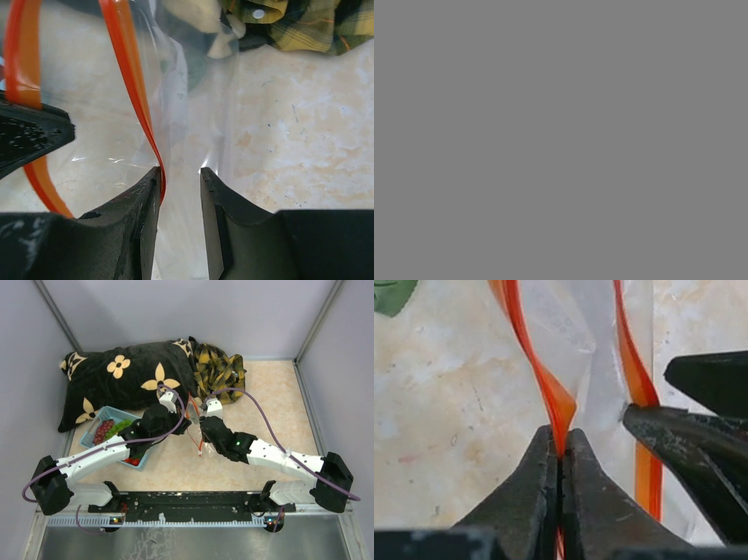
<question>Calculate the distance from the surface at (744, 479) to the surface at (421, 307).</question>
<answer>The distance from the surface at (744, 479) to the surface at (421, 307) is 9.0 in.</answer>
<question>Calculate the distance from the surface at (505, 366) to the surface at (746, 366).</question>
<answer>The distance from the surface at (505, 366) to the surface at (746, 366) is 7.3 in.</answer>
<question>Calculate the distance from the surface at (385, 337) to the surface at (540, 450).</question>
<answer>The distance from the surface at (385, 337) to the surface at (540, 450) is 8.4 in.</answer>
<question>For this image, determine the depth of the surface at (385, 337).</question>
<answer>Relative to the camera, the surface at (385, 337) sits at a depth of 12.1 in.</answer>
